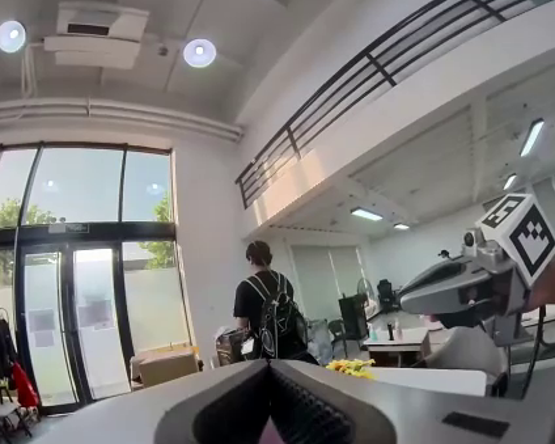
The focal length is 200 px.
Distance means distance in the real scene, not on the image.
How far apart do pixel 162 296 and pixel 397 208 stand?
17.305 feet

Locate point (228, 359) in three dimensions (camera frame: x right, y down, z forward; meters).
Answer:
(-0.605, 1.680, 2.004)

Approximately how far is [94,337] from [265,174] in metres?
3.88

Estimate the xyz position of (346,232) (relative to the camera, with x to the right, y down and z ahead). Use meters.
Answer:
(2.222, 0.295, 6.257)

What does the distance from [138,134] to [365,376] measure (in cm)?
474.4

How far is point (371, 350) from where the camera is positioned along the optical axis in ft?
5.72

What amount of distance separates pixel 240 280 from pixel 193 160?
2653 mm

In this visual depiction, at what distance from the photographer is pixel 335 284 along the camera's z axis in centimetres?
522.1

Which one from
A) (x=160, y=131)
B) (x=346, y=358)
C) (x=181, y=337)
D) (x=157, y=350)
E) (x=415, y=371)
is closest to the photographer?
(x=415, y=371)

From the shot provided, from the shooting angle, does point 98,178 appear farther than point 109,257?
Yes

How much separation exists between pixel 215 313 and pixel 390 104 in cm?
359.4

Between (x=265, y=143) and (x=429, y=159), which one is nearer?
(x=429, y=159)

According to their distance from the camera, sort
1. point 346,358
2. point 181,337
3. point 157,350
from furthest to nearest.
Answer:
point 346,358
point 181,337
point 157,350

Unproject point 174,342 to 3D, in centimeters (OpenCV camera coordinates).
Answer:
(-162.3, 183.5, 247.1)

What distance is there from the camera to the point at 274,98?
373.8cm

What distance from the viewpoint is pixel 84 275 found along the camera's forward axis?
2086 millimetres

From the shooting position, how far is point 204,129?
4.09 meters

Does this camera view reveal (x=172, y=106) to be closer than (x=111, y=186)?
No

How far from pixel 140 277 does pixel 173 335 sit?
1081 millimetres

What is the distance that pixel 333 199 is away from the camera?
367.4 cm

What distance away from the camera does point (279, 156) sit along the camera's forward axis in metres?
3.38

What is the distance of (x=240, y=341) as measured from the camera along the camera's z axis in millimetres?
1998

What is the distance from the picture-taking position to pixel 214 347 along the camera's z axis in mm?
2546
